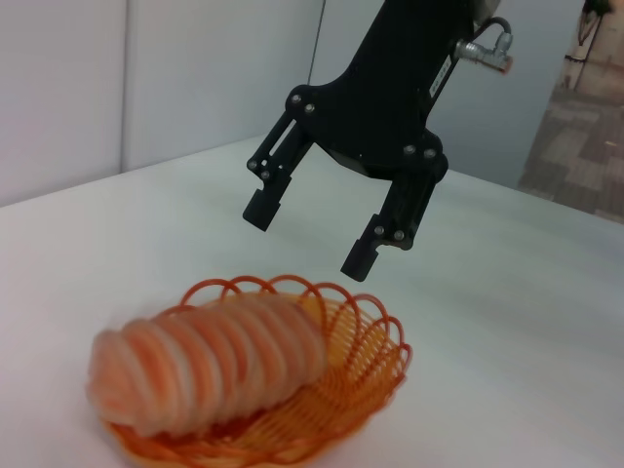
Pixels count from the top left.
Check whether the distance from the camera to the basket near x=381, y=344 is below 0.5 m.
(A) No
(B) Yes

B

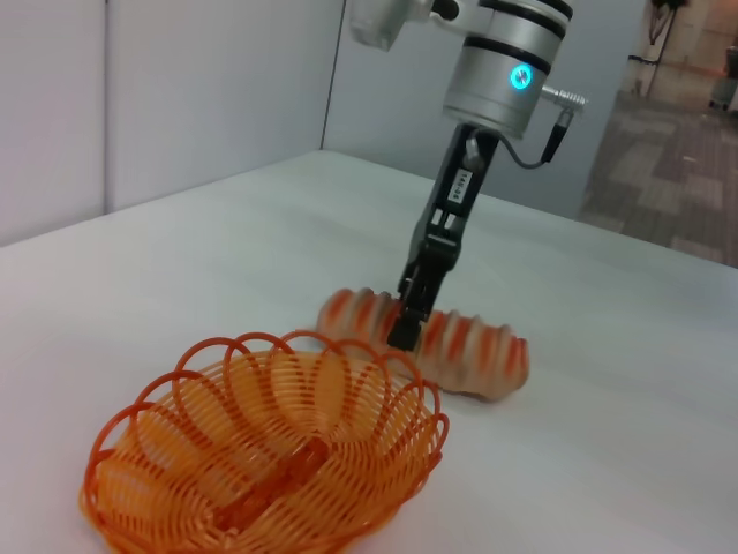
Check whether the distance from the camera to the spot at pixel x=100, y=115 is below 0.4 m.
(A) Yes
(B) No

B

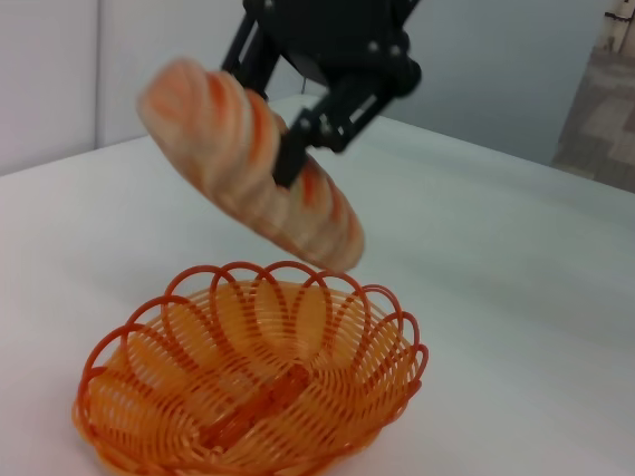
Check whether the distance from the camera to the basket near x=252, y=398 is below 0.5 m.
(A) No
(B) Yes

B

